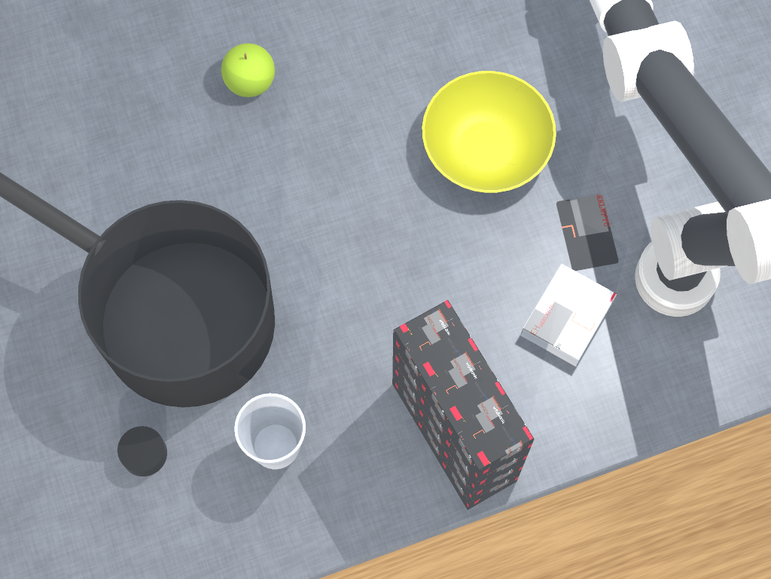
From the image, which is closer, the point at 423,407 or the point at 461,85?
the point at 423,407

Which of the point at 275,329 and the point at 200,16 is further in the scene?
the point at 200,16

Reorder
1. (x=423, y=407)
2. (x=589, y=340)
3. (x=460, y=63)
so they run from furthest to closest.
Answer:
1. (x=460, y=63)
2. (x=589, y=340)
3. (x=423, y=407)

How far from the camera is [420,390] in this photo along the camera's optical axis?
1454 mm

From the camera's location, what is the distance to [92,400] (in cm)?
160.4

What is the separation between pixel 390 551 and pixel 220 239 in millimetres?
390

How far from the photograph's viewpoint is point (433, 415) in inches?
57.48

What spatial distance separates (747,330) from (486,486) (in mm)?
365

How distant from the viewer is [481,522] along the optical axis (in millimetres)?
2490

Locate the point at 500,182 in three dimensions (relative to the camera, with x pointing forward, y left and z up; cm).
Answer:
(167.5, -13.1, 12.2)

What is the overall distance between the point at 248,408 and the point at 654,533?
116.6 cm

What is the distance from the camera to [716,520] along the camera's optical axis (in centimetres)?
249.2

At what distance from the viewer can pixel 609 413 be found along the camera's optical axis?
1600 millimetres

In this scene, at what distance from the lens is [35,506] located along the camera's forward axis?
1566 mm

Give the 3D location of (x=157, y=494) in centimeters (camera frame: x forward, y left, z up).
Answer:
(157.0, 24.4, -22.0)

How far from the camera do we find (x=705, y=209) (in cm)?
151.6

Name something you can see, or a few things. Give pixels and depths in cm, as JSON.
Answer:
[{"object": "pot", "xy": [169, 296], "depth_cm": 164.0}, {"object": "bowl", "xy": [489, 131], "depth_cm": 170.6}]

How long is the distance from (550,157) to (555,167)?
0.014 metres
